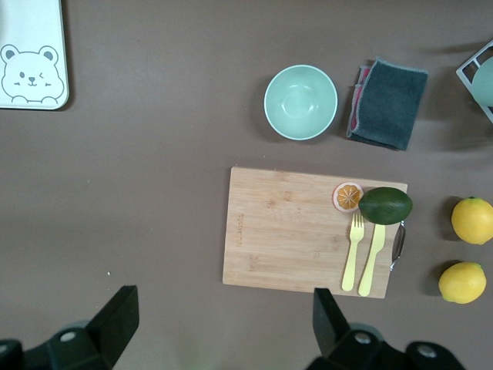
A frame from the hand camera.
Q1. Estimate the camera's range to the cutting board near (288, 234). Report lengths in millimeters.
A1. roughly 571 millimeters

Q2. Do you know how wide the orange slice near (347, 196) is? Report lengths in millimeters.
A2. roughly 49 millimeters

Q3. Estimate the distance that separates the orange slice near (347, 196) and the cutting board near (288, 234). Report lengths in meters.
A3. roughly 0.130 meters

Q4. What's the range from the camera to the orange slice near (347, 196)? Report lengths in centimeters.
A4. roughly 54.9 centimeters

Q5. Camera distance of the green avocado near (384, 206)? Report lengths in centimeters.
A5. roughly 49.6 centimeters

